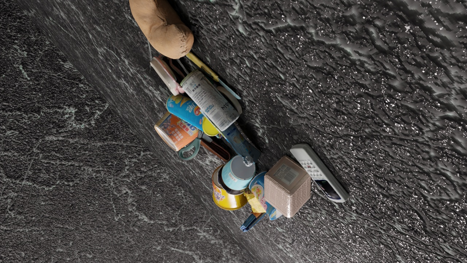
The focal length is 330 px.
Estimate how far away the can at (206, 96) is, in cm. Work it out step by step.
Edges: (186, 75), (231, 124)
Actual size ≈ 15.2 cm
Size in the image = √((231 − 186)² + (124 − 75)²) = 67 px
Distance = focal length × actual size / size in the image = 330 × 15.2 / 67 = 74.9 cm
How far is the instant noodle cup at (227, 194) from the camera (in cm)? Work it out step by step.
Edges: (214, 170), (240, 208)
Actual size ≈ 15.7 cm
Size in the image = √((240 − 214)² + (208 − 170)²) = 46 px
Distance = focal length × actual size / size in the image = 330 × 15.7 / 46 = 112.6 cm
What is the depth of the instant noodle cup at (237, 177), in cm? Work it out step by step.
Edges: (243, 157), (224, 188)
Actual size ≈ 11.2 cm
Size in the image = √((243 − 224)² + (188 − 157)²) = 36 px
Distance = focal length × actual size / size in the image = 330 × 11.2 / 36 = 102.7 cm
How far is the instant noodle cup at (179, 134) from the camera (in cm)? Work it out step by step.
Edges: (161, 117), (189, 143)
Actual size ≈ 13.4 cm
Size in the image = √((189 − 161)² + (143 − 117)²) = 38 px
Distance = focal length × actual size / size in the image = 330 × 13.4 / 38 = 116.4 cm
